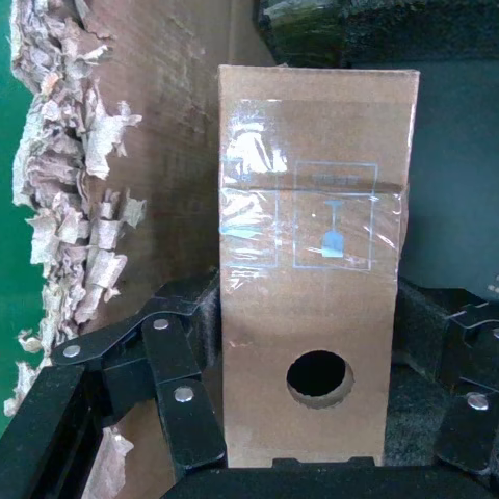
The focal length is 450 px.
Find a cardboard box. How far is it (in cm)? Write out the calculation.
Location: (311, 208)
Endpoints: (220, 266), (397, 270)
Size in the image = sqrt((397 - 220)**2 + (270 - 266)**2) = 177 px
True size ~ 5.5 cm
Distance from the camera = focal length * true size / size in the image = 450 * 5.5 / 177 = 14.0 cm
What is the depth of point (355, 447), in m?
0.15
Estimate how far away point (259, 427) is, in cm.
14.8
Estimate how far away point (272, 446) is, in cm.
14.8
